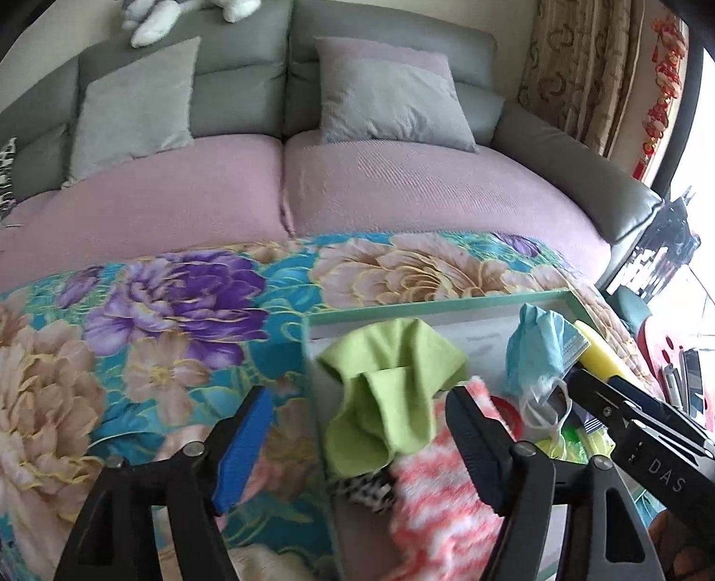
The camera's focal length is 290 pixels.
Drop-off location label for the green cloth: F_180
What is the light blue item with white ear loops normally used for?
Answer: It is a face mask, normally worn over the nose and mouth to help block germs and dust.
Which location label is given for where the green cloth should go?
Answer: The green cloth should go to the location labelled F_180.
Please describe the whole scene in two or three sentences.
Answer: A robotic gripper with black fingers reaches over a table covered with a colourful floral cloth. On the table is a shallow, green-edged box holding cloths, a light blue face mask and other small items. Behind it is a grey and pink sofa with cushions, next to a patterned curtain and a hanging red decoration.
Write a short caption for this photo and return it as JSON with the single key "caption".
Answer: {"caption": "A robotic gripper over a box of cloths on a floral-covered table in a living room"}
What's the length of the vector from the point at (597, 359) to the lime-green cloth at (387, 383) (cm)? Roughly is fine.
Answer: 19 cm
